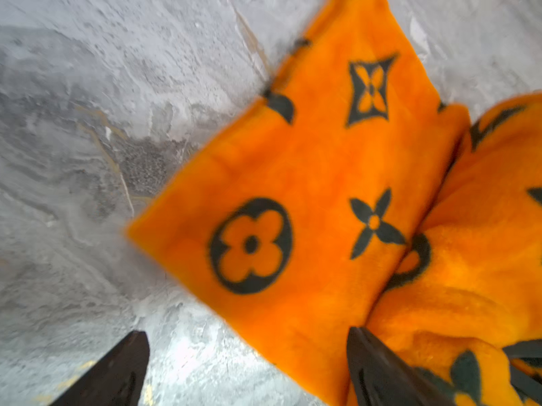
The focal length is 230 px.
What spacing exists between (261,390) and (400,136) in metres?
0.219

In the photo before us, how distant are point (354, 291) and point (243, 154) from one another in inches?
5.03

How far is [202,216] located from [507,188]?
211 mm

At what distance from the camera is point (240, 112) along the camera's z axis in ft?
0.502

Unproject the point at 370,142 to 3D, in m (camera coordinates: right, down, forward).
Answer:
(0.080, -0.046, 0.195)

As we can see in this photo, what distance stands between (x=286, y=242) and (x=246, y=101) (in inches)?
3.72

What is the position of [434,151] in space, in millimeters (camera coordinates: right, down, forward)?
(151, -45, 229)

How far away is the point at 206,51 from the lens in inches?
5.70

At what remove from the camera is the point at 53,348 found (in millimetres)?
105

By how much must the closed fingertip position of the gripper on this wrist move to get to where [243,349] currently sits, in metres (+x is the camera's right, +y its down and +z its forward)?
(-0.009, 0.039, 0.053)

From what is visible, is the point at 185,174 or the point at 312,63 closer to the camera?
the point at 185,174

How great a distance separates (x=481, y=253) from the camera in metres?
0.170

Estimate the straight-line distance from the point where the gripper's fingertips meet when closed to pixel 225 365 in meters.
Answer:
0.069

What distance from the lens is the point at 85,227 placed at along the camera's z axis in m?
0.113

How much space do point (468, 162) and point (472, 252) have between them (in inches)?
3.18

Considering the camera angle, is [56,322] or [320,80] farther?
[320,80]

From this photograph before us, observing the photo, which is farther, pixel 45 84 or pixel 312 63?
pixel 312 63

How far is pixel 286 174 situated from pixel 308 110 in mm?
48

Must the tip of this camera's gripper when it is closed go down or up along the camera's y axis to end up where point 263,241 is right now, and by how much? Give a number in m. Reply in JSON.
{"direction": "up", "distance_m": 0.027}

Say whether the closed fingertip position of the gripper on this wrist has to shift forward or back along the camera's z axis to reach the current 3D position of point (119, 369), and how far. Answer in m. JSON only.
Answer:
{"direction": "back", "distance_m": 0.024}

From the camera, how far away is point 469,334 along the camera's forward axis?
0.508 feet

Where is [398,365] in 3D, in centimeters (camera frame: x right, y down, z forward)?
(3.9, 4.7, 7.4)

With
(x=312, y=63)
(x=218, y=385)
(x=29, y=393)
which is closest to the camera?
(x=29, y=393)

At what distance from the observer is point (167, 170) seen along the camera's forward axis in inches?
5.21

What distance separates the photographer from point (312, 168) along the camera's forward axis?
168 millimetres

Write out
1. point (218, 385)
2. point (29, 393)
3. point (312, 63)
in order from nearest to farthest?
point (29, 393), point (218, 385), point (312, 63)

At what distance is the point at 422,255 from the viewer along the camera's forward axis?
0.188 metres
